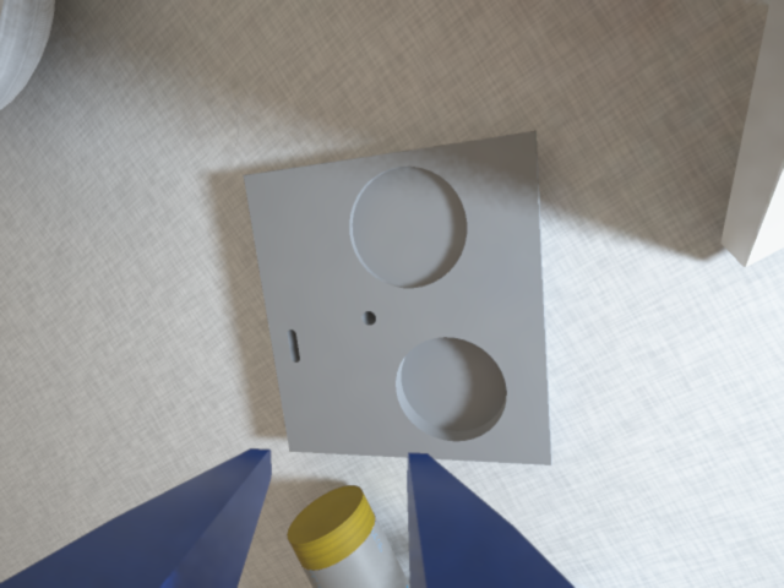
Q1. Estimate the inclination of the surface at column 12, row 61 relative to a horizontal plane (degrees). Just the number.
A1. 69

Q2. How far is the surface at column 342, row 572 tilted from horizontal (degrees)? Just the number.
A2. 24

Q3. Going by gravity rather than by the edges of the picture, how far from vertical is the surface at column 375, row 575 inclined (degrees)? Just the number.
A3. 31

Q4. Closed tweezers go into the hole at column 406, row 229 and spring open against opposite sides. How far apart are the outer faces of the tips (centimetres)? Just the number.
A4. 5

